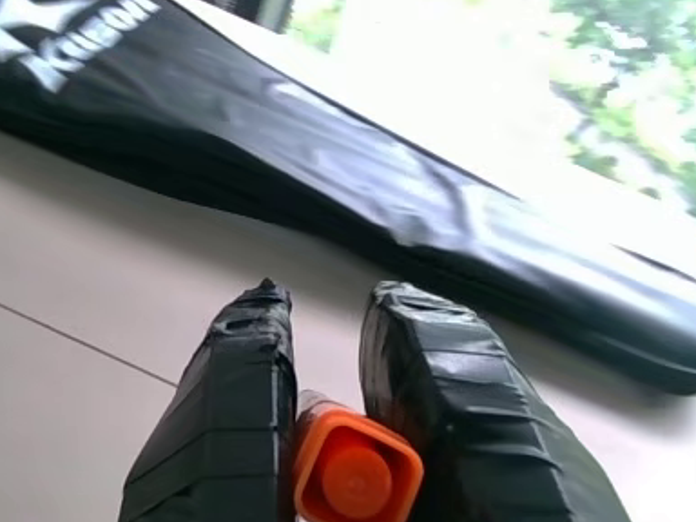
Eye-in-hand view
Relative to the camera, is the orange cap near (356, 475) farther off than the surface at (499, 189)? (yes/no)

No

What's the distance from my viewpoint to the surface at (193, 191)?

~42 cm

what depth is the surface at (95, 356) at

~33 cm

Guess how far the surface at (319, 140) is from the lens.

~45 cm

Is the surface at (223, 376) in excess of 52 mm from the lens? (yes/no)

Yes

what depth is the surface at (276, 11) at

~95 cm

